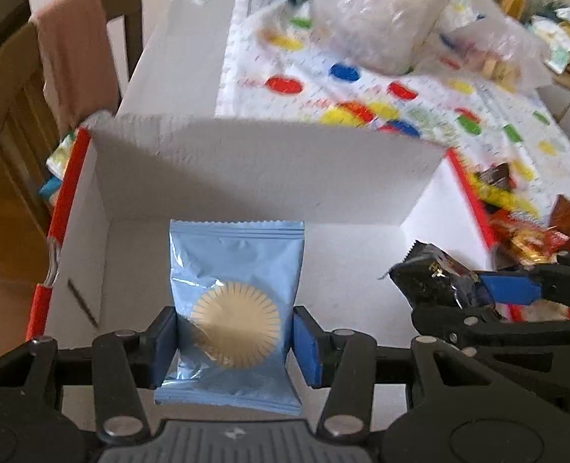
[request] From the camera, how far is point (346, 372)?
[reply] It's 8.2 cm away.
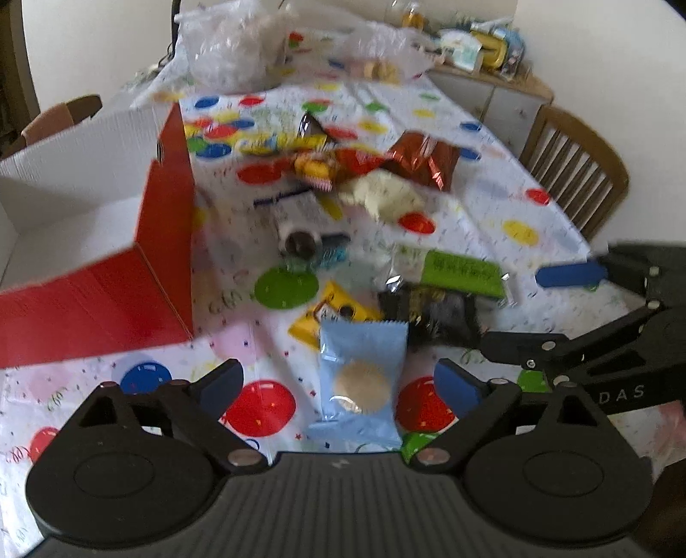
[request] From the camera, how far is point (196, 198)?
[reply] It's 31.6 cm away.
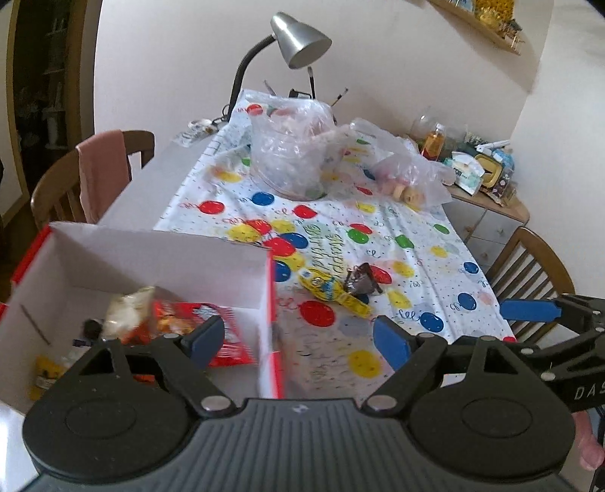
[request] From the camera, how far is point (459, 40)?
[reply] It's 74.0 cm away.
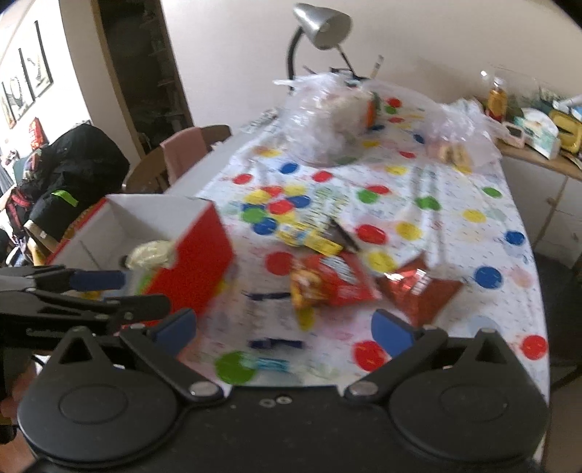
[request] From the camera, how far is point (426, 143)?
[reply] It's 57.8 cm away.
